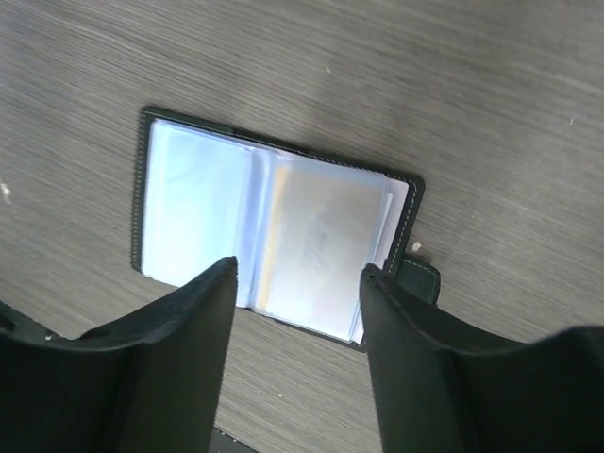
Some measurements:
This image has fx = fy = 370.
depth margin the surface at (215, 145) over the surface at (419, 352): 11.9 cm
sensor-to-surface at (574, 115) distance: 15.1 cm
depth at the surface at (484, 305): 18.5 cm
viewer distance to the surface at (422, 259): 18.7 cm
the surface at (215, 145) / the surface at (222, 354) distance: 11.1 cm
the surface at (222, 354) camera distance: 12.7 cm
